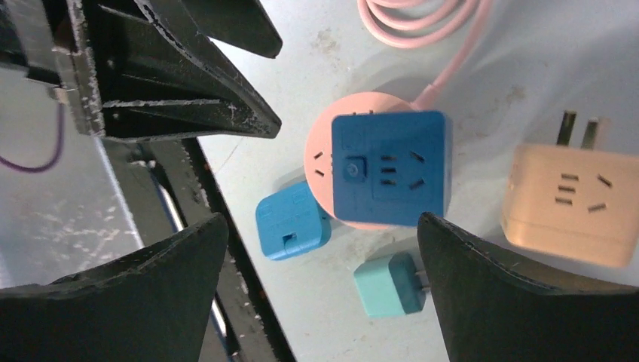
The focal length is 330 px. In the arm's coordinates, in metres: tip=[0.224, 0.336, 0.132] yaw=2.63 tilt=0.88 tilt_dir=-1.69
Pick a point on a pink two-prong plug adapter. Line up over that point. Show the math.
Pink two-prong plug adapter: at (571, 201)
Where the gripper would land: (346, 208)
Gap right in the image: about 0.110 m
Gap up in the image: about 0.004 m
Image right, in the arm's axes = (cos(yaw), sin(yaw)) = (cos(2.63), sin(2.63)) = (-0.872, 0.490)
Image up, in the arm's axes = (-sin(yaw), cos(yaw)) = (-0.490, -0.872)
Move = gap right * image right + gap up * image up = 0.110 * (-0.872, 0.490) + 0.004 * (-0.490, -0.872) = (-0.098, 0.050) m
New position = tip + move = (0.224, 0.336) + (-0.098, 0.050) = (0.126, 0.386) m
Length of the move = sqrt((-0.098)^2 + 0.050^2) = 0.110 m
Lined up before moving (within 0.02 m)? 0.110 >= 0.02, so no
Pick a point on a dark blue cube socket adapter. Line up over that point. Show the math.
Dark blue cube socket adapter: at (294, 222)
Where the gripper would land: (346, 208)
Gap right in the image: about -0.073 m
Gap up in the image: about -0.028 m
Image right, in the arm's axes = (cos(yaw), sin(yaw)) = (cos(2.63), sin(2.63)) = (-0.872, 0.490)
Image up, in the arm's axes = (-sin(yaw), cos(yaw)) = (-0.490, -0.872)
Move = gap right * image right + gap up * image up = -0.073 * (-0.872, 0.490) + (-0.028) * (-0.490, -0.872) = (0.077, -0.011) m
New position = tip + move = (0.224, 0.336) + (0.077, -0.011) = (0.301, 0.325) m
Length of the move = sqrt(0.077^2 + (-0.011)^2) = 0.078 m
Lined up before moving (within 0.02 m)? 0.078 >= 0.02, so no
